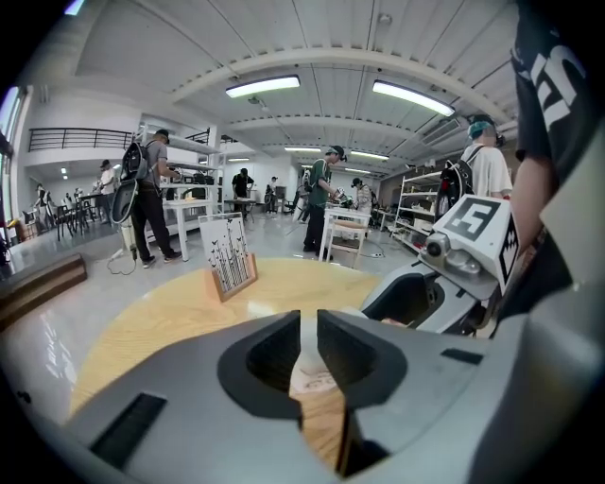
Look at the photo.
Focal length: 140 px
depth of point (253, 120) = 2.936 meters
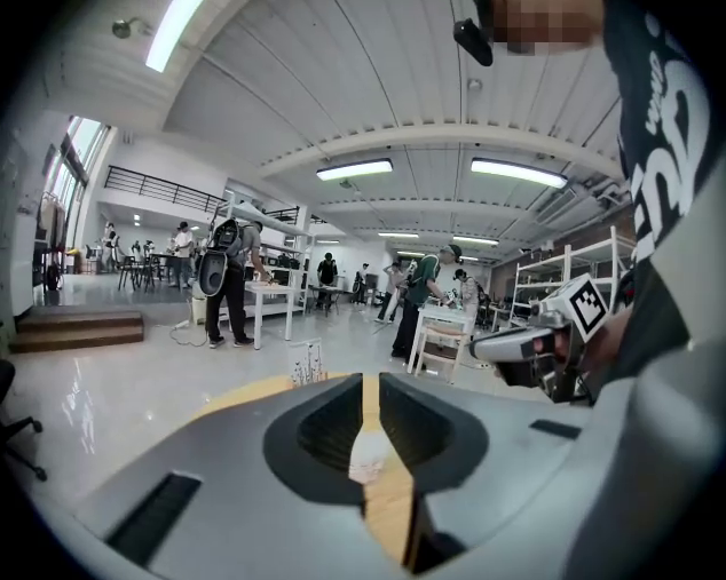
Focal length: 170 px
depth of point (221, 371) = 1.296 meters
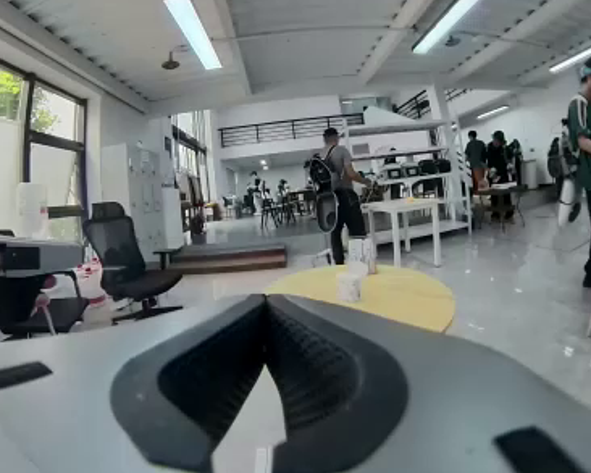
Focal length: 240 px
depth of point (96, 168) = 2.426 meters
